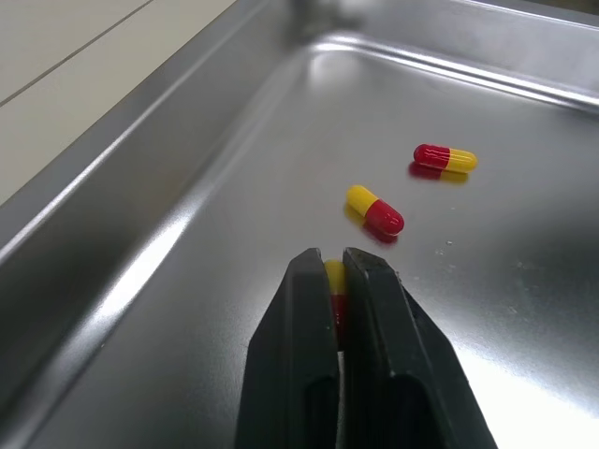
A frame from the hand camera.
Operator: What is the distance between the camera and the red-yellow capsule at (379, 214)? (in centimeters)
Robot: Around 11.0 centimeters.
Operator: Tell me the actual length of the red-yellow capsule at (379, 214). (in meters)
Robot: Around 0.021 meters.
